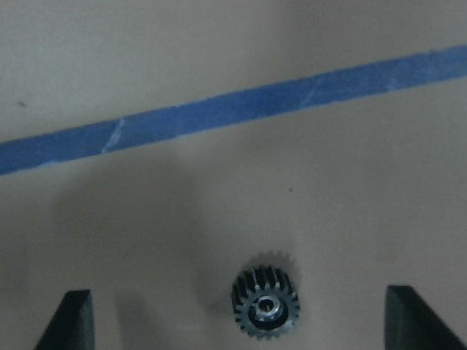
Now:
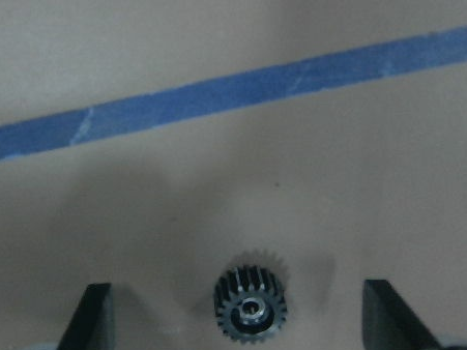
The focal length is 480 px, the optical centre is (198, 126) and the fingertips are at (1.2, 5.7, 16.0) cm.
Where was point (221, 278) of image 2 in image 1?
[238, 277]
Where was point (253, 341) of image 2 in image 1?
[268, 336]
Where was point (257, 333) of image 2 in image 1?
[272, 330]
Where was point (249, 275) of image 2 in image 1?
[264, 275]
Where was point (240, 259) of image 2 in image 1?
[256, 260]
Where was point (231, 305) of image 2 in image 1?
[248, 302]
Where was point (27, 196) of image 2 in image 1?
[60, 200]
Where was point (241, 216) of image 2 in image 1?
[257, 220]
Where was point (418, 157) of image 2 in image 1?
[422, 165]
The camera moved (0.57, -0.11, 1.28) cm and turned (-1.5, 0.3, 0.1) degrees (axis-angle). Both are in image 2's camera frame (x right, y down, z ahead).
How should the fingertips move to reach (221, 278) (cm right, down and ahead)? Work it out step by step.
Same point in image 1: (238, 277)
Lens distortion: small
With the camera's turn undone = (238, 277) rotated by (1.5, -0.3, -0.1) degrees = (235, 263)
Shift in y = 263 − 278 = -15 px
Pixels from centre = 263 − 126 = 137 px
Depth = (focal length × move down − pixels from centre × move ahead) / shift = (480 × (-0.11) − 137 × 1.28) / (-15) = (-52.8 − 175.36) / (-15) = -228.16 / (-15) = 15.2 cm
Right of the camera = (x − centre x) × depth / focal length = (221 − 198) × 15.2 / 480 = 0.7 cm
Down from the camera = (y − centre y) × depth / focal length = (278 − 126) × 15.2 / 480 = 4.8 cm
From the fingertips = (right, down, depth) − fingertips = (0.7, 4.8, 15.2) − (1.2, 5.7, 16.0) = (-0.5, -0.9, -0.8) cm
Between the fingers? maybe
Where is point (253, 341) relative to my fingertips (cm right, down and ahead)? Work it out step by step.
Same point in image 1: (268, 336)
Lens distortion: small
With the camera's turn undone = (268, 336) rotated by (1.5, -0.3, -0.1) degrees = (265, 321)
Shift in y = 321 − 341 = -20 px
Pixels from centre = 321 − 126 = 195 px
Depth = (focal length × move down − pixels from centre × move ahead) / shift = (480 × (-0.11) − 195 × 1.28) / (-20) = (-52.8 − 249.6) / (-20) = -302.4 / (-20) = 15.1 cm
Right of the camera = (x − centre x) × depth / focal length = (253 − 198) × 15.1 / 480 = 1.7 cm
Down from the camera = (y − centre y) × depth / focal length = (341 − 126) × 15.1 / 480 = 6.8 cm
From the fingertips = (right, down, depth) − fingertips = (1.7, 6.8, 15.1) − (1.2, 5.7, 16.0) = (0.5, 1.1, -0.9) cm
Between the fingers? yes
